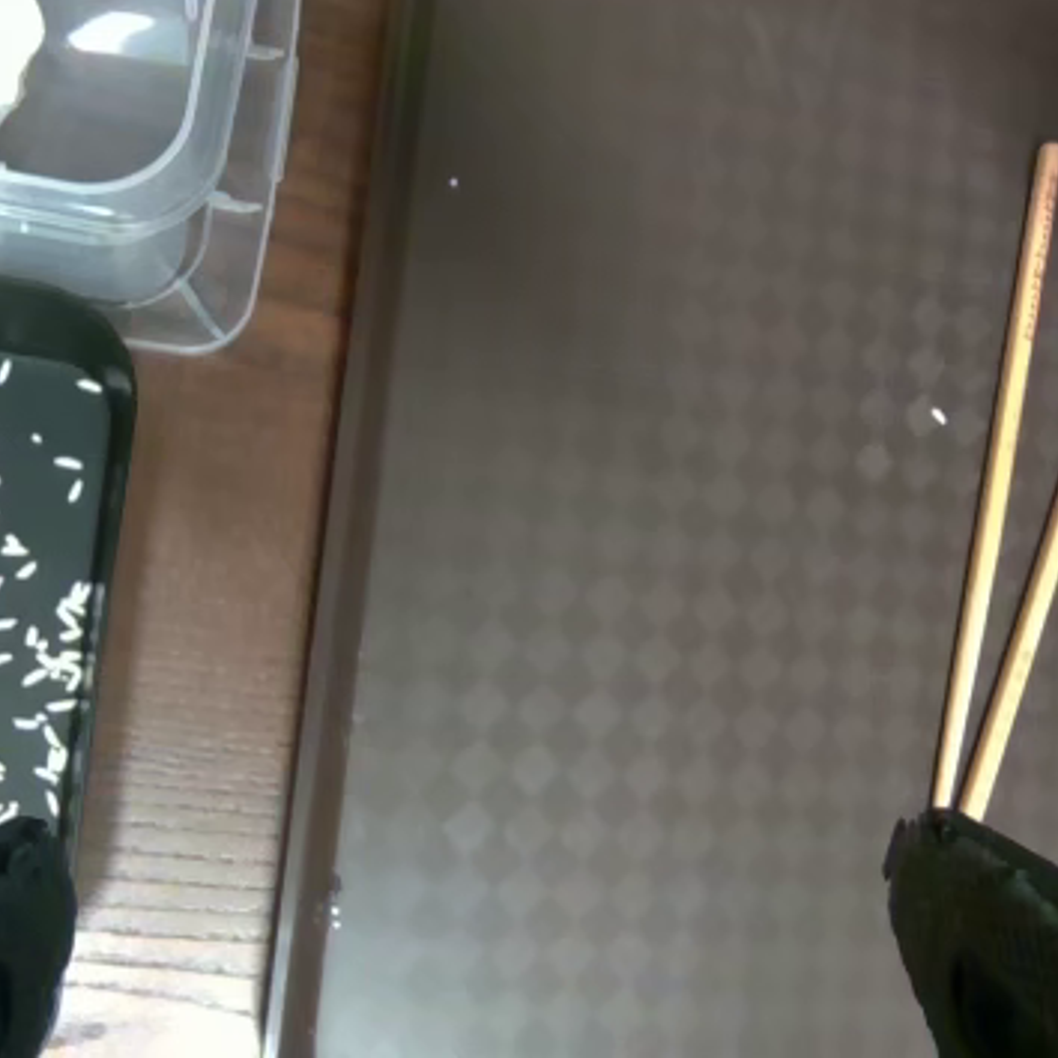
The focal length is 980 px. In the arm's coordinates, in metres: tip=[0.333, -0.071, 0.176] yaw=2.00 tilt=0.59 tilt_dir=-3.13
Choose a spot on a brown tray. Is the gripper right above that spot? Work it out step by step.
Brown tray: pixel (700, 174)
Where the gripper would land: (293, 690)
Gap right in the picture ≈ 0.123 m
Gap up in the picture ≈ 0.164 m
Picture right, in the arm's axes = (cos(yaw), sin(yaw)) = (cos(2.00), sin(2.00)) = (-0.416, 0.909)
Picture up, in the arm's axes = (-sin(yaw), cos(yaw)) = (-0.909, -0.416)
Move = gap right × picture right + gap up × picture up = 0.123 × (-0.416, 0.909) + 0.164 × (-0.909, -0.416) = (-0.200, 0.044) m
Goal = tip + move = (0.333, -0.071) + (-0.200, 0.044) = (0.133, -0.027) m
Length of the move = √((-0.200)² + 0.044²) = 0.205 m
Lined up (within 0.02 m)? 0.205 ≥ 0.02, so no
